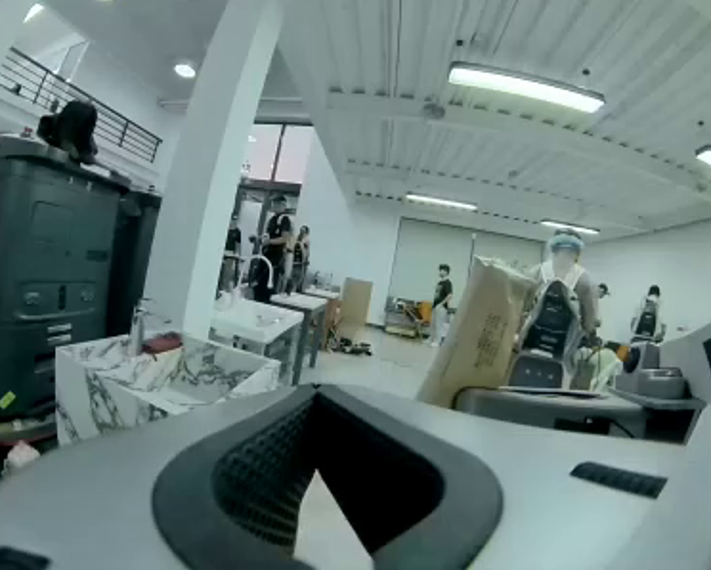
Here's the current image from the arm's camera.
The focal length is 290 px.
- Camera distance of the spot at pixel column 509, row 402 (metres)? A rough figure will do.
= 0.15
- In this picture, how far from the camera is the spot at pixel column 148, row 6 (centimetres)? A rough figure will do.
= 282
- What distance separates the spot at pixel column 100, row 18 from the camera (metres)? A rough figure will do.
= 2.72
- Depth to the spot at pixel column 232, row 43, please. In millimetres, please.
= 982
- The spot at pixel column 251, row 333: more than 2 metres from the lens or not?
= No.
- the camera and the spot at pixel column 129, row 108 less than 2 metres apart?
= No.
